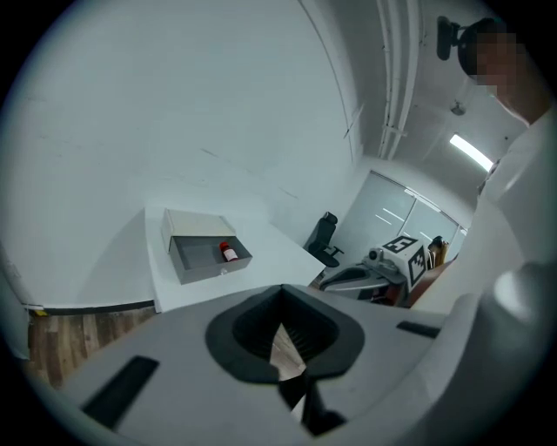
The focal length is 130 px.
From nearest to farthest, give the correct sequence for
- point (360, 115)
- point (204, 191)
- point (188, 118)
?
point (188, 118) → point (204, 191) → point (360, 115)

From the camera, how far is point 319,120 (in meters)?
0.836

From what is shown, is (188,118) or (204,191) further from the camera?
(204,191)

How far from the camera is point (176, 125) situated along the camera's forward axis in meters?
0.313

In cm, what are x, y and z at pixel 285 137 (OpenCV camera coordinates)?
(3.6, -51.9, 71.1)

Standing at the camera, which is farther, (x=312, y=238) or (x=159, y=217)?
(x=312, y=238)

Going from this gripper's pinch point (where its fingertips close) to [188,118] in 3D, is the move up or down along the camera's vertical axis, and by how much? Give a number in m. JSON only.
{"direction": "up", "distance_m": 0.418}

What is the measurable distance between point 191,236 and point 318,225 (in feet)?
7.149

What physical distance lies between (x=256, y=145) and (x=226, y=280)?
61.7 cm

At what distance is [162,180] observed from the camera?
37.7 cm

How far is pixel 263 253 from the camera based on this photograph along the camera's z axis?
0.591 m

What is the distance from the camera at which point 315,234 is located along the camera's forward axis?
7.858 ft

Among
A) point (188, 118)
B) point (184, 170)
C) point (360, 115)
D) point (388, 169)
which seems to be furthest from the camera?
point (388, 169)

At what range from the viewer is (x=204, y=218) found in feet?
1.424

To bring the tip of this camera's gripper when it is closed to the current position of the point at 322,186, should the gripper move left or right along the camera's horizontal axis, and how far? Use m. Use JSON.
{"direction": "right", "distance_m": 0.512}

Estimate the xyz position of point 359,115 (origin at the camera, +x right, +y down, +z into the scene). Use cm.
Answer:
(106.5, -143.8, 129.8)

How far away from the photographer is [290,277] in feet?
1.721

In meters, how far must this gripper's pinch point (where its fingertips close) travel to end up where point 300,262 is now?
0.638

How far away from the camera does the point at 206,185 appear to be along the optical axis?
0.532m

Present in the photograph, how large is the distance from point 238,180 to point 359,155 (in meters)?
2.595

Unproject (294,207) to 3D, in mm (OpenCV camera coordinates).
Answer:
(145, -151, 1284)

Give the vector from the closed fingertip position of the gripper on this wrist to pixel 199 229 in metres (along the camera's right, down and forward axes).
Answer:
(-0.254, -0.033, 0.256)

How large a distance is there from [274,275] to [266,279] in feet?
0.162

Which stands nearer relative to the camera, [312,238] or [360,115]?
[360,115]

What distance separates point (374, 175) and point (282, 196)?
7.910ft

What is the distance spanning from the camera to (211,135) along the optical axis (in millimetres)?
424

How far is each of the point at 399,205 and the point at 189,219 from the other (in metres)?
3.094
